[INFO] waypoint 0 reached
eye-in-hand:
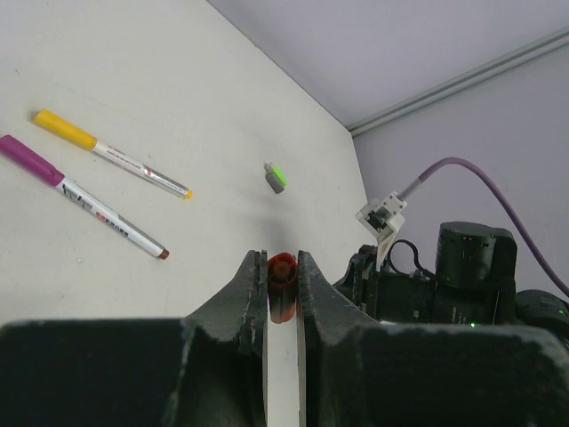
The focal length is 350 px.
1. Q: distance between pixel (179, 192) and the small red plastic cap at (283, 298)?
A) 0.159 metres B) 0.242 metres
B
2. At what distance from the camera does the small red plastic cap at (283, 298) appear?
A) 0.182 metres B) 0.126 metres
B
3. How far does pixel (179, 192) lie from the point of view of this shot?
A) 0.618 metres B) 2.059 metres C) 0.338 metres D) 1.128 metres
C
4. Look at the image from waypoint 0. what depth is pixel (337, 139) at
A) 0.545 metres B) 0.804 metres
B
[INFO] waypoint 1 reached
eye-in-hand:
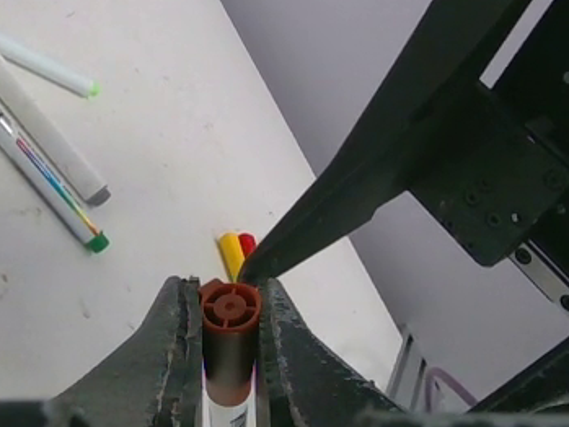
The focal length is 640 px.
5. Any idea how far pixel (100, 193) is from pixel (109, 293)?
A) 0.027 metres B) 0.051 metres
B
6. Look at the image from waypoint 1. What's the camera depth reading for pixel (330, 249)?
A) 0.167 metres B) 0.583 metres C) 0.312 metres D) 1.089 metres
B
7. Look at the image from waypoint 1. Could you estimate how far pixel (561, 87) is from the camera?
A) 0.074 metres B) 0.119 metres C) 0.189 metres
C
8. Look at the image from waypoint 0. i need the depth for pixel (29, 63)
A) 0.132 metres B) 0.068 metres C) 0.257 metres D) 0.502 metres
C
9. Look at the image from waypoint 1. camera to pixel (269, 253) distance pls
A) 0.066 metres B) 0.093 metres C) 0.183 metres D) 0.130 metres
C
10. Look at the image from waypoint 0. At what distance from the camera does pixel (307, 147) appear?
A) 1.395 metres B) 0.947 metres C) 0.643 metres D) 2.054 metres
C
